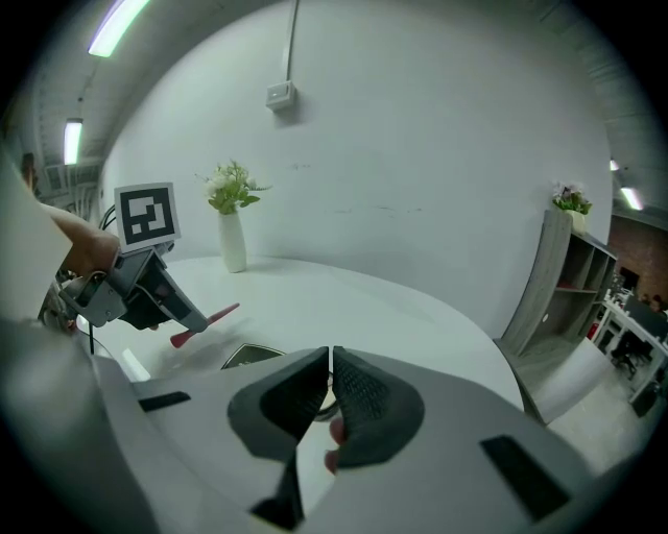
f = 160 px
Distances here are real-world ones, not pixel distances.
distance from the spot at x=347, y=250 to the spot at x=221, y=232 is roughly 15.1 inches
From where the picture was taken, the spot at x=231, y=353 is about 6.9 inches away.
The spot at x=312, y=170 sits 17.6 inches from the camera.
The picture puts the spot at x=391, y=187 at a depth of 16.5 inches.
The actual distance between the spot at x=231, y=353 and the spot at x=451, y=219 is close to 24.2 inches.
